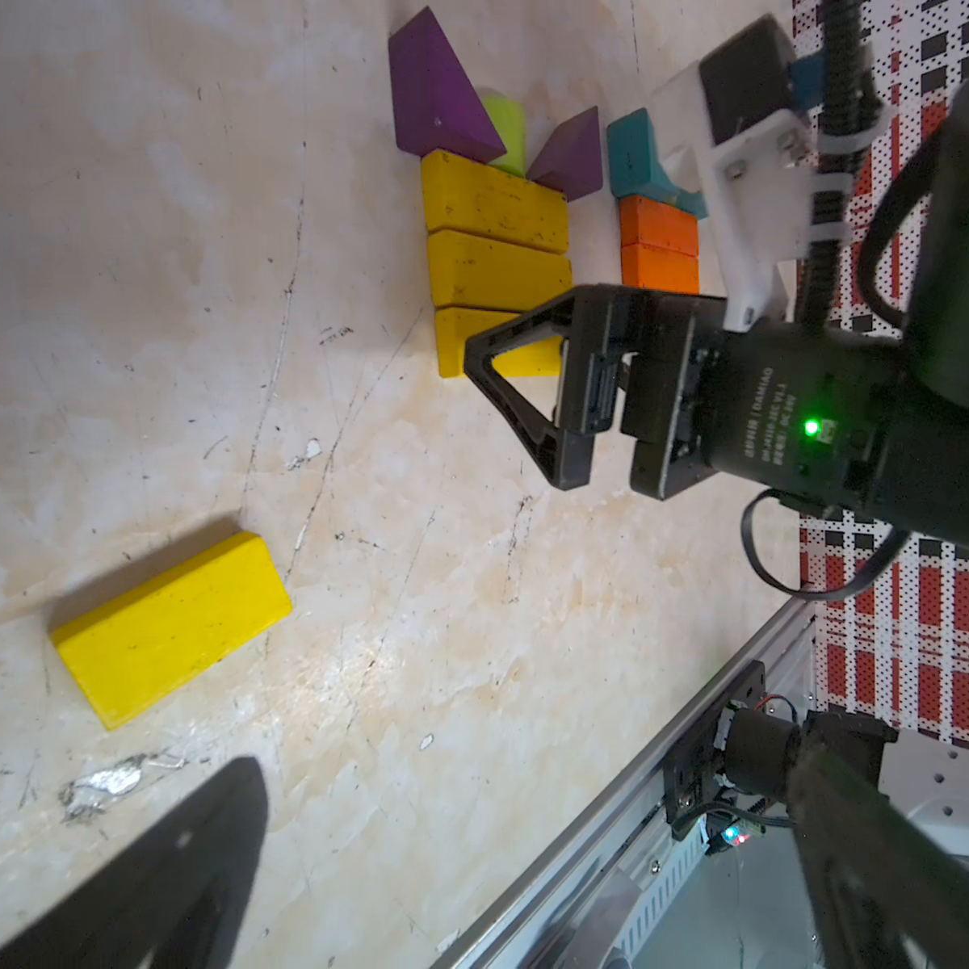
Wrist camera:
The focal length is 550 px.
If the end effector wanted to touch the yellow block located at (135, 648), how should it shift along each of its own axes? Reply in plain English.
Go 11.8 cm left, 2.8 cm down and 6.2 cm forward.
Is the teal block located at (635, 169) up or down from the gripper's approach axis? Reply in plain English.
In gripper coordinates, pointing straight at the teal block located at (635, 169) requires the gripper to move up.
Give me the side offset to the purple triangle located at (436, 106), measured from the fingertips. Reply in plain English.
Roughly 3.7 cm left.
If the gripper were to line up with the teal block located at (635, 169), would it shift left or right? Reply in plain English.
Right, I think.
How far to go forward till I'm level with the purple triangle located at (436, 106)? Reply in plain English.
Still 20.0 cm.
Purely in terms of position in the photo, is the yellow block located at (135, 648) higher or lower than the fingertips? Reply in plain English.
The yellow block located at (135, 648) is higher in the photo.
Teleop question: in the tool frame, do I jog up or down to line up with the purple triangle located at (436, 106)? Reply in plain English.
Move up.
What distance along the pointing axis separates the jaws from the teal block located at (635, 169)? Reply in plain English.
Approx. 32.6 cm.
